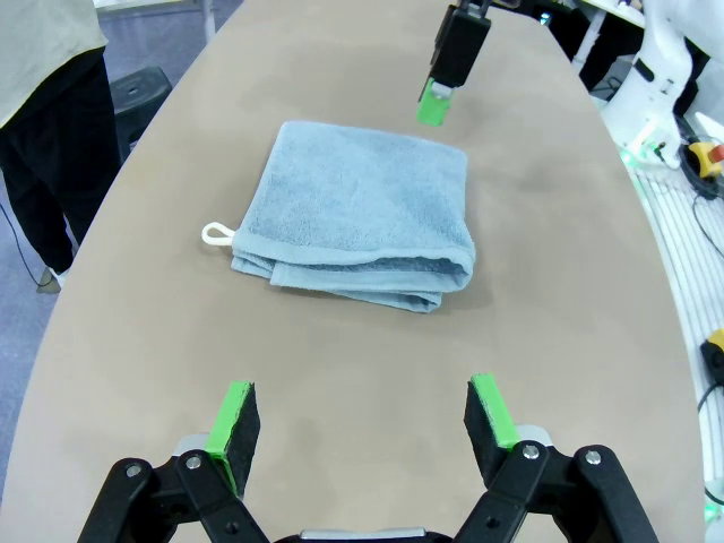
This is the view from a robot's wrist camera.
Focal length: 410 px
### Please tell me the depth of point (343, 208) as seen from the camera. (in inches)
Roughly 14.1 inches from the viewpoint.

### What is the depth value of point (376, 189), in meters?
That's 0.375 meters.

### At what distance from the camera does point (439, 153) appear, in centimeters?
Somewhere near 39.7 centimeters.

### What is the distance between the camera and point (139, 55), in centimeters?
206.8 centimeters from the camera.

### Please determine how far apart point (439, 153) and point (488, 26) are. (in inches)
Looks like 6.5 inches.

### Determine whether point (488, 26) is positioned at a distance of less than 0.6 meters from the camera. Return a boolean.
True

